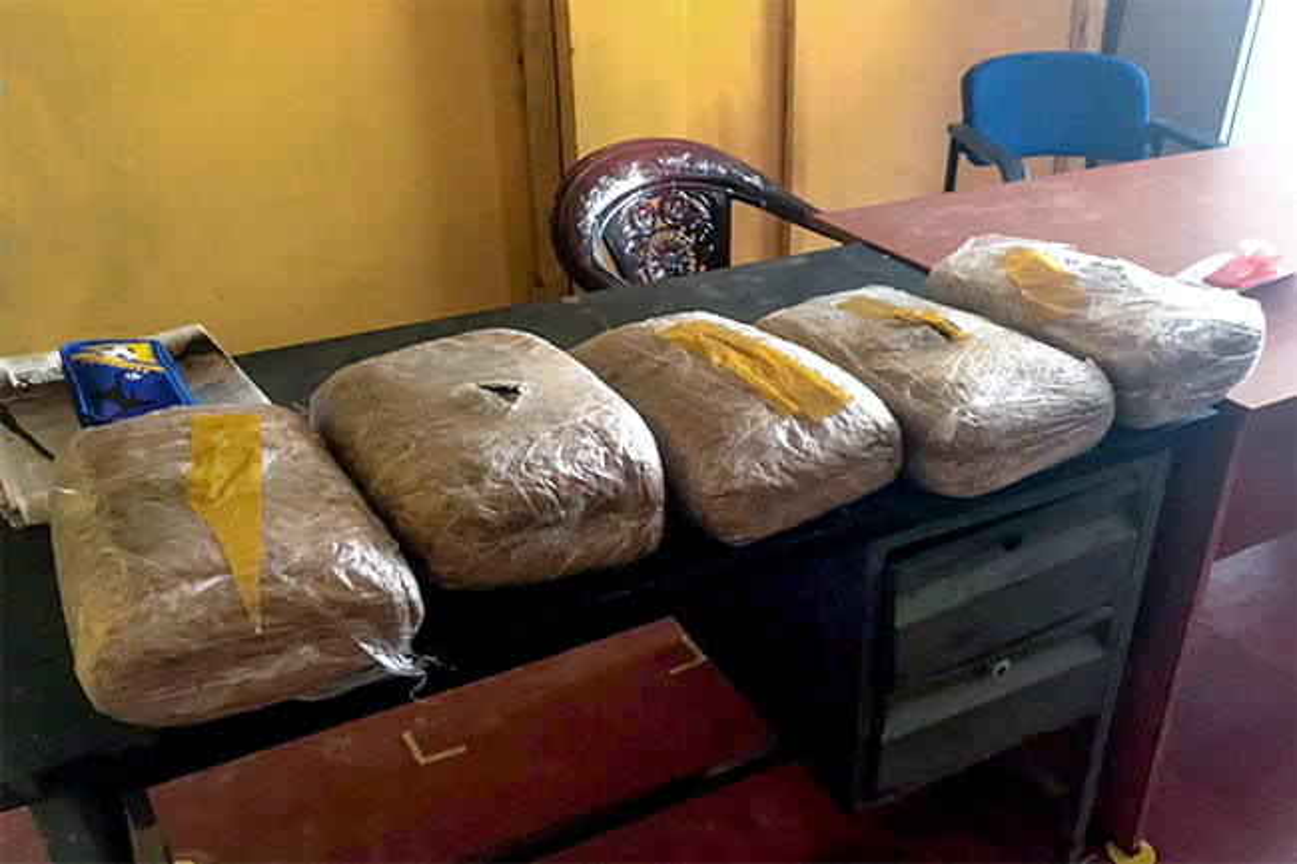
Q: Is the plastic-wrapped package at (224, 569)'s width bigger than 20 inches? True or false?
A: False
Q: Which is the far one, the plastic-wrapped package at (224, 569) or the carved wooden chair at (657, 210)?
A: That would be the carved wooden chair.
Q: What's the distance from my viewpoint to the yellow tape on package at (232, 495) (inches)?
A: Roughly 54.3 inches from the viewpoint.
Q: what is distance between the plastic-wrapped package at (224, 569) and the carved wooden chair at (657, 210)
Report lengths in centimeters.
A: Just about 141.3 centimeters.
